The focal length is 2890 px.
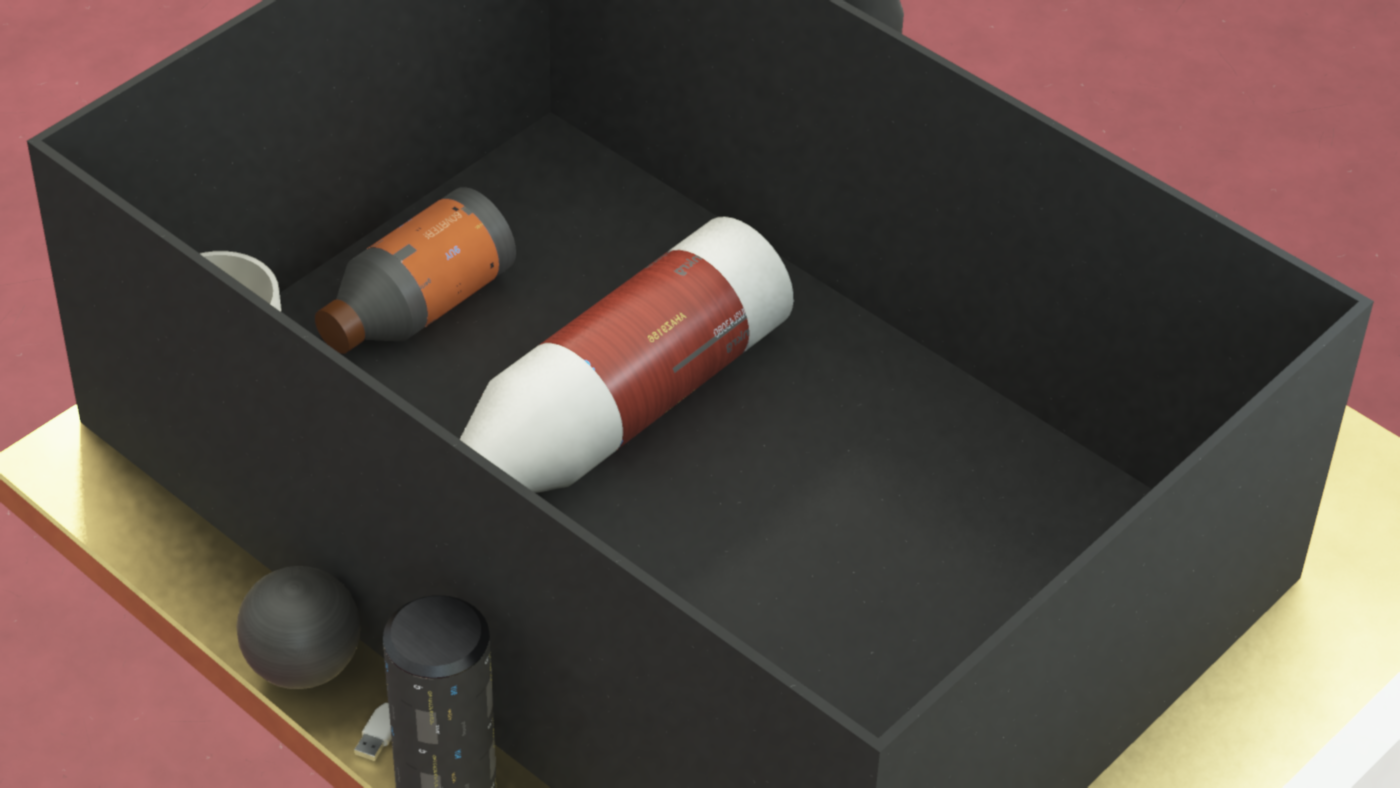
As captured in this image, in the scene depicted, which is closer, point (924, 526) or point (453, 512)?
point (453, 512)

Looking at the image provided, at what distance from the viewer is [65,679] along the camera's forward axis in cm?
238.0

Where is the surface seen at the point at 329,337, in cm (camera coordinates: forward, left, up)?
(173.7, 22.2, 3.4)

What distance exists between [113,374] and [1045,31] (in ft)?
5.136

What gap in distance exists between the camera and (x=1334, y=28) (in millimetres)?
3018

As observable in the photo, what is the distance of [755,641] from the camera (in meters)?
1.611

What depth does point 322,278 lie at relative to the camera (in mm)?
1806

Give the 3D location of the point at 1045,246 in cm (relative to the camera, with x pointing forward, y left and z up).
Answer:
(164.8, -19.7, 8.4)

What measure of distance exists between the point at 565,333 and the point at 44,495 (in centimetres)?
31.7

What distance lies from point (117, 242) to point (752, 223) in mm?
446

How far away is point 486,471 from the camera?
4.600 ft

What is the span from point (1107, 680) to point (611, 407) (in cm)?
34.1

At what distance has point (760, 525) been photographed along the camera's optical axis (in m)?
1.671

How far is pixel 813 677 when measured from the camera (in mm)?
1594

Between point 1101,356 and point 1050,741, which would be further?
point 1101,356

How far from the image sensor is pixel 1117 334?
164.5cm

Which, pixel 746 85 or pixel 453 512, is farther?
pixel 746 85
